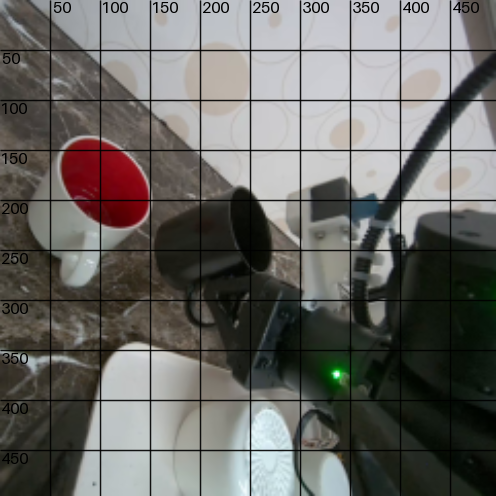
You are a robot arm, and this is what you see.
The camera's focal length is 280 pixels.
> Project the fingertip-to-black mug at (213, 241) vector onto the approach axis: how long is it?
0.155 m
